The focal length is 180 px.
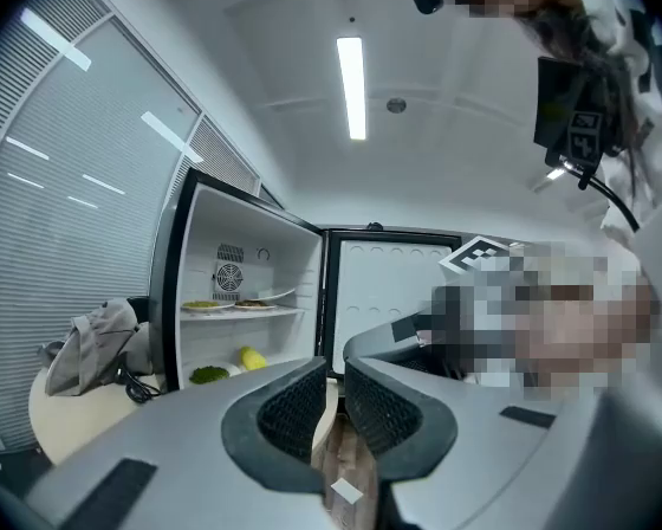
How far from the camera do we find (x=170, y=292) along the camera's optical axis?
22.4cm

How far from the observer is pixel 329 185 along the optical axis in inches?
121.30

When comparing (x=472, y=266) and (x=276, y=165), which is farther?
(x=276, y=165)

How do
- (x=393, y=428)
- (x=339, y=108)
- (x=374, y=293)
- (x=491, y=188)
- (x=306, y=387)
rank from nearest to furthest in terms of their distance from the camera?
(x=393, y=428) < (x=306, y=387) < (x=374, y=293) < (x=339, y=108) < (x=491, y=188)

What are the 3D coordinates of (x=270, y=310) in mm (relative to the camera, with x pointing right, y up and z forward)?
(-166, -124, 464)

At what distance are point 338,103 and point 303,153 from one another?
1.209 meters

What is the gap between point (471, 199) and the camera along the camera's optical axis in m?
2.541

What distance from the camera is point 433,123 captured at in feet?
6.728

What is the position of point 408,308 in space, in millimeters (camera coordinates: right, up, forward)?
(225, -125, 486)

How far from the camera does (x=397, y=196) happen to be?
2811 millimetres

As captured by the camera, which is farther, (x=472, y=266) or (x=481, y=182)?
(x=481, y=182)

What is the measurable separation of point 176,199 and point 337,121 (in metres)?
2.911

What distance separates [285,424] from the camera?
64mm

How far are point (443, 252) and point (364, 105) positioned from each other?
6.258 ft

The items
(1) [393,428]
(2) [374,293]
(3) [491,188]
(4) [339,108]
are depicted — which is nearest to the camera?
(1) [393,428]

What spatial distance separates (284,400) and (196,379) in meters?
0.416

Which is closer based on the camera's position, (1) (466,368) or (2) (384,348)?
(1) (466,368)

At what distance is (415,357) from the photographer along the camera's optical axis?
0.432 ft

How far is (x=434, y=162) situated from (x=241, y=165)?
312.8 centimetres

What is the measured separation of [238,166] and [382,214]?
2212 mm

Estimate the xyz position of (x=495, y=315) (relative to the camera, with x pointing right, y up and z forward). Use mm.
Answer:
(111, -34, 92)

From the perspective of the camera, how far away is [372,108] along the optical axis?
1.980 metres

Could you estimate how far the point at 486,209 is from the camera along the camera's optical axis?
247.3 cm
